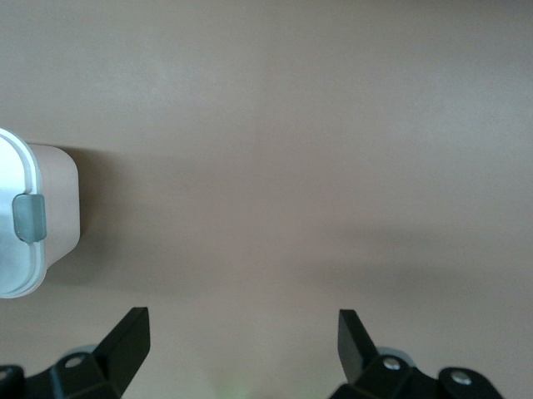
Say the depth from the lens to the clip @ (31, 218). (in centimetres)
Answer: About 41.9 centimetres.
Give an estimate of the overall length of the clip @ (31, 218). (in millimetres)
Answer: About 66 millimetres.
